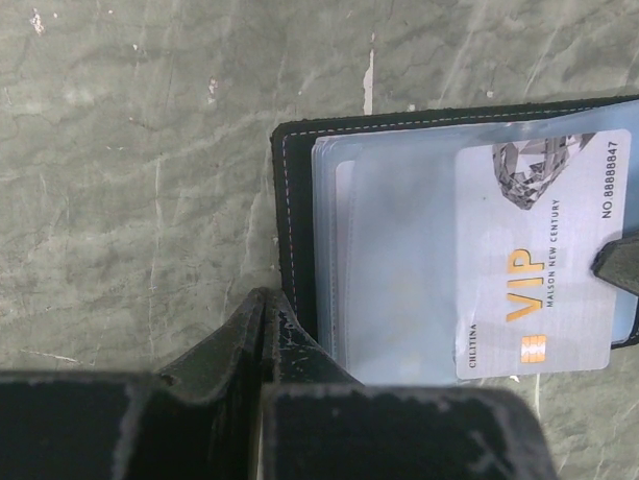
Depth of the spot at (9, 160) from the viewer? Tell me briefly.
About 117 mm from the camera.
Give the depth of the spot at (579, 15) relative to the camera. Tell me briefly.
157 mm.
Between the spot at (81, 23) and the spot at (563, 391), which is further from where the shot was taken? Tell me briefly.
It's the spot at (563, 391).
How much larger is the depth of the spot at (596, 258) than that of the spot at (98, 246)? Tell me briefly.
By about 28 mm.
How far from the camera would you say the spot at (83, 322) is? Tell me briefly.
136 mm.
